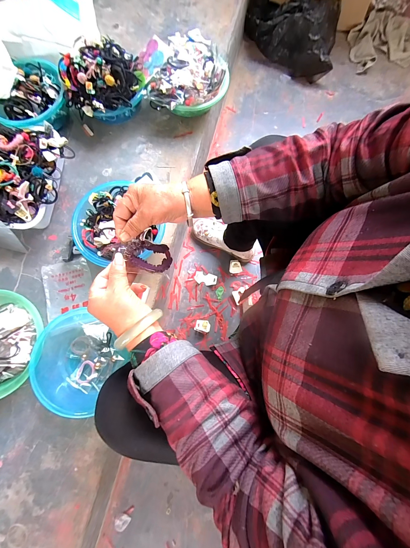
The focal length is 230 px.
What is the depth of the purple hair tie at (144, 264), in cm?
34.1
